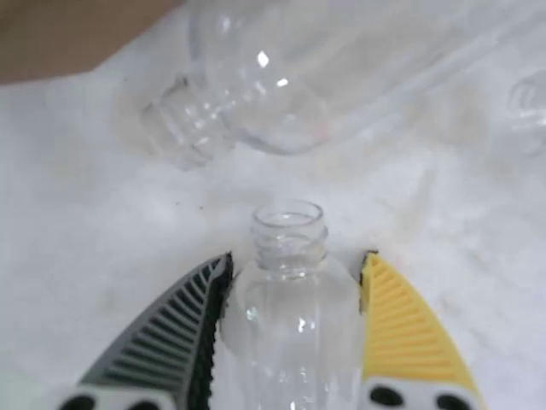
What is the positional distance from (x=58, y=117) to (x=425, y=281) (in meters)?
0.126

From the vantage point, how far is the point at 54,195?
12.6cm

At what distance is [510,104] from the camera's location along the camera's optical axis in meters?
0.106

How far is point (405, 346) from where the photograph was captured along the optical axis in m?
0.089

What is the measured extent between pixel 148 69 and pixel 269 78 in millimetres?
35

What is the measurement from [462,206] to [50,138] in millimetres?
128

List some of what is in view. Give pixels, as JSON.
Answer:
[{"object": "clear bottle", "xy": [290, 325]}]

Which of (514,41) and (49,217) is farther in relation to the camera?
(49,217)

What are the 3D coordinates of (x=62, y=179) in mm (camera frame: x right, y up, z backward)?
(-68, 9, -124)

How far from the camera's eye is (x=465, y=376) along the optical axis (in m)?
0.081

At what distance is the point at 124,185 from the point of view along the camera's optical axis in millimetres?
123

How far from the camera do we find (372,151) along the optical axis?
0.113 meters

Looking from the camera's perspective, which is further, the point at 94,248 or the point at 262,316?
the point at 94,248

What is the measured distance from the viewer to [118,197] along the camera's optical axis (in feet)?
0.408

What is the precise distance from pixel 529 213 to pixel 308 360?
0.260 ft

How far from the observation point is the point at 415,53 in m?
0.103

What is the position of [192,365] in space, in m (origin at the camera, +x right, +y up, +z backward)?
(-0.018, -0.035, -0.085)
